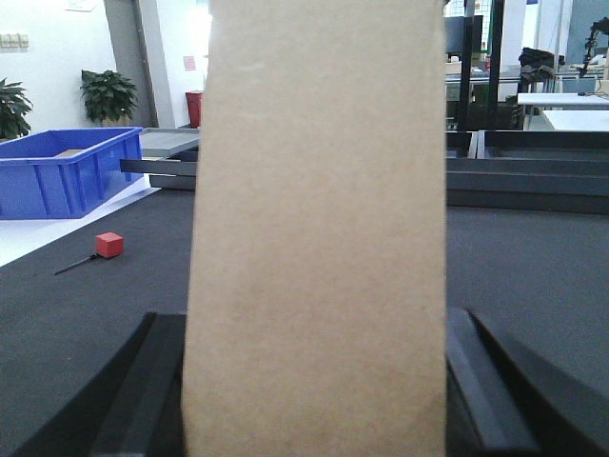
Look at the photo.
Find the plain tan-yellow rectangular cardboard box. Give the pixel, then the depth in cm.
319,229, 8.7 cm

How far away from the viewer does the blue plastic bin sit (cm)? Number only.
112.2

